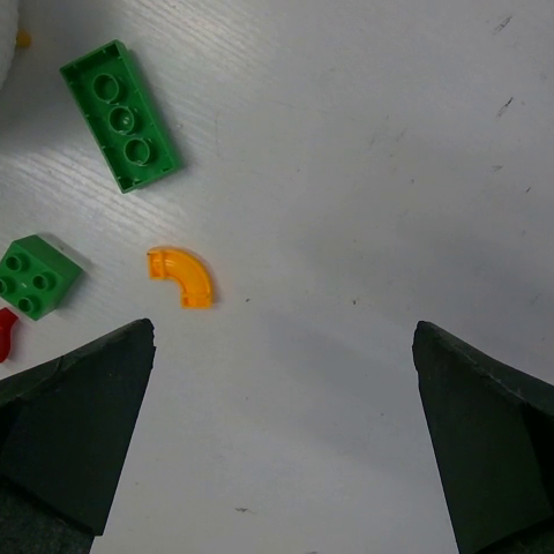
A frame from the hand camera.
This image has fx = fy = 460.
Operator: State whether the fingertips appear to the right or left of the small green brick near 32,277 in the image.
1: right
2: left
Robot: 1
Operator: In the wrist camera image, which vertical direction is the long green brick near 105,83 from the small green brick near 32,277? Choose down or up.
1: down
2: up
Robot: 2
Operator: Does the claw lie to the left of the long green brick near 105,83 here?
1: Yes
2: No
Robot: 2
